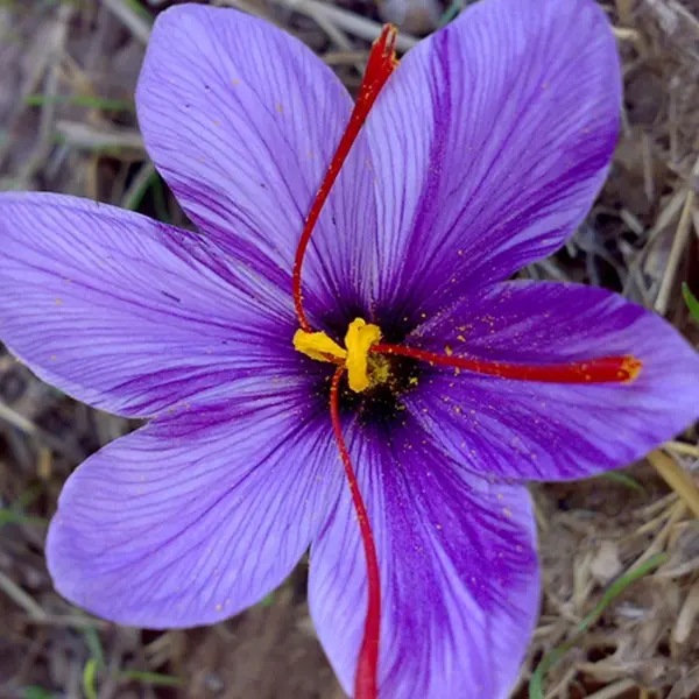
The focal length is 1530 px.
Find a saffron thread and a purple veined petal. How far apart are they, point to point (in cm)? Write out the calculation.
Saffron thread: pixel (369, 553), depth ≈ 13.4 cm
Purple veined petal: pixel (258, 145), depth ≈ 13.8 cm
Offset in the image plane ≈ 3.8 cm
Depth offset = 13.8 − 13.4 = 0.4 cm
Distance = √(offset in the image plane² + depth offset²) = √(3.8² + 0.4²) = 3.8 cm
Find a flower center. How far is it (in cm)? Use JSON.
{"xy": [350, 355], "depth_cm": 13.6}
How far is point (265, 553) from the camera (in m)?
0.140
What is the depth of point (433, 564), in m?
0.135
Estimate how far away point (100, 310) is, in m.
0.140
